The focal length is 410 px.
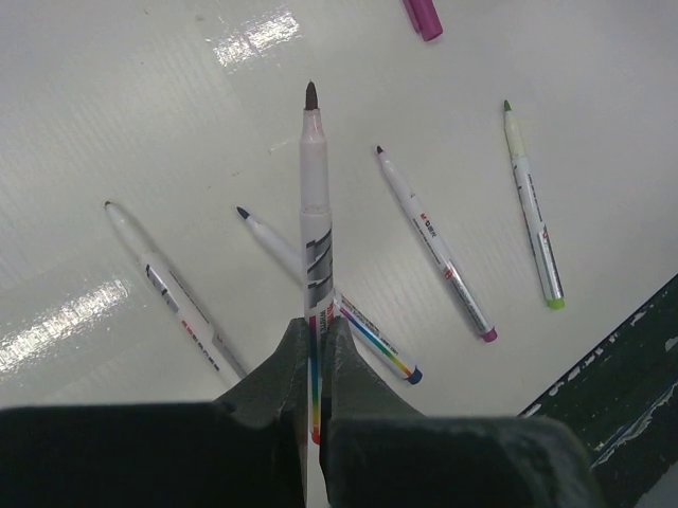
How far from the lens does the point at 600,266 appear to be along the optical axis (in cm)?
28.1

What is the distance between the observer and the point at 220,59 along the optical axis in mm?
199

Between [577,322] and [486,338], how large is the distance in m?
0.078

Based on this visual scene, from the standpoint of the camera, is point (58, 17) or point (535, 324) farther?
point (535, 324)

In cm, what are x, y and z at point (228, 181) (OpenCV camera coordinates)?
(-5.7, -3.7, 20.1)

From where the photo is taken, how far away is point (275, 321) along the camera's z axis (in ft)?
0.687

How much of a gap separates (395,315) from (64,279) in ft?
0.532

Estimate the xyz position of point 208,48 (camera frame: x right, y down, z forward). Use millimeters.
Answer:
(-66, -101, 197)

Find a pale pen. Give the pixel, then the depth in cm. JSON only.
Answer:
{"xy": [315, 233], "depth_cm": 11.7}

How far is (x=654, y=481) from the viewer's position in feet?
0.971

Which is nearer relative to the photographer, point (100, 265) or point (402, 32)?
point (100, 265)

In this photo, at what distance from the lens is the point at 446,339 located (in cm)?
24.2

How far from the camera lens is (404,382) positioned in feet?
0.765

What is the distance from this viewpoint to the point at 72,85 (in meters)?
0.179

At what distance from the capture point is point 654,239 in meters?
0.299

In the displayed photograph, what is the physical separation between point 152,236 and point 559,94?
0.862ft

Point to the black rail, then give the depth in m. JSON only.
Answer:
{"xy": [625, 370], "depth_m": 0.289}

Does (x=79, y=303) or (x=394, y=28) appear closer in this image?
(x=79, y=303)

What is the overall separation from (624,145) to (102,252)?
333mm
